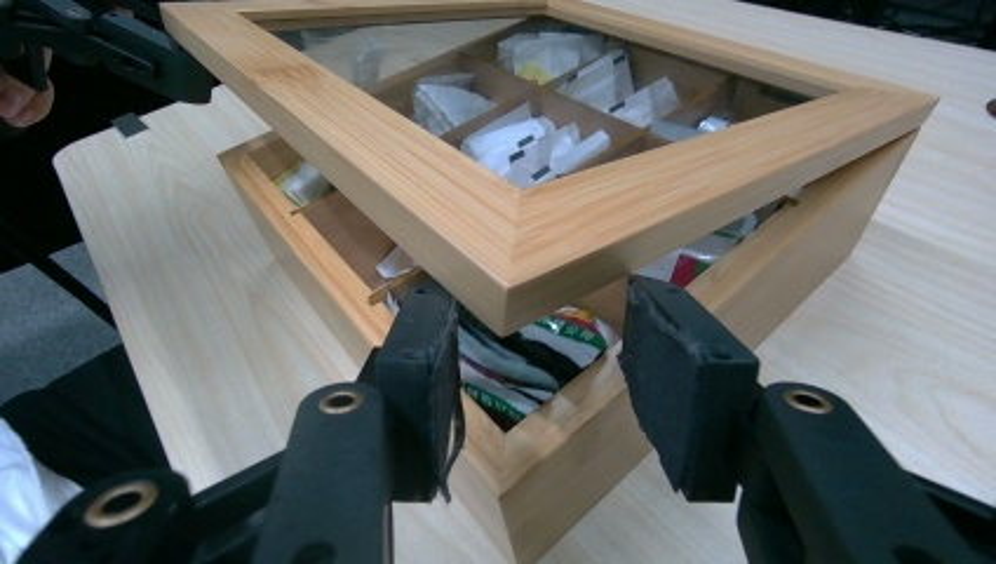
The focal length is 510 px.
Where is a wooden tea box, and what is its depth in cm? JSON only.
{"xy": [534, 250], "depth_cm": 8.6}
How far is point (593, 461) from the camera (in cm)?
15.9
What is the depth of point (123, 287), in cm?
31.0
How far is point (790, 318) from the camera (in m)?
0.242
